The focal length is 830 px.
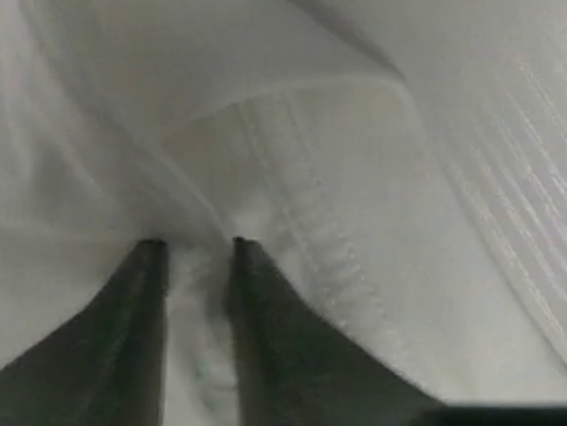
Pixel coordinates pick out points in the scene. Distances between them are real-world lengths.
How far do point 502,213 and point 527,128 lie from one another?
0.057 ft

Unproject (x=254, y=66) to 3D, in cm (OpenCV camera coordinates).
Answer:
(-0.6, -3.0, 16.8)

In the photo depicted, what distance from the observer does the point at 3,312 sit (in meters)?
0.196

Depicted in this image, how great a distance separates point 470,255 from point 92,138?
0.083 metres

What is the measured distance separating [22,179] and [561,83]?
0.116 meters

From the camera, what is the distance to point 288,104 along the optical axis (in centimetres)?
16.8

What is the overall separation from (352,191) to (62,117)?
0.216 feet

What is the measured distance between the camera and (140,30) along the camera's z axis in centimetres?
17.7

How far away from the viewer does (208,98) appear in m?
0.170

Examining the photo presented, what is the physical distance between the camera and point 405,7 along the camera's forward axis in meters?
0.158

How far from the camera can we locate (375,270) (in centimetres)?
17.1

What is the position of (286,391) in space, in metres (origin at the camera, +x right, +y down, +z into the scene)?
(0.000, 0.017, 0.082)

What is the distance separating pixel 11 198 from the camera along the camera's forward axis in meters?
0.187

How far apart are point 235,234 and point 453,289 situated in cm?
4.5

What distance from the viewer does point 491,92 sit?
0.159 meters

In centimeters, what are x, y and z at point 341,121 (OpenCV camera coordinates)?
(1.2, -1.8, 16.6)

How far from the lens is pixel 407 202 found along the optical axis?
16.7 centimetres

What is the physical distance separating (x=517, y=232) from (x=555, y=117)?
0.023 meters
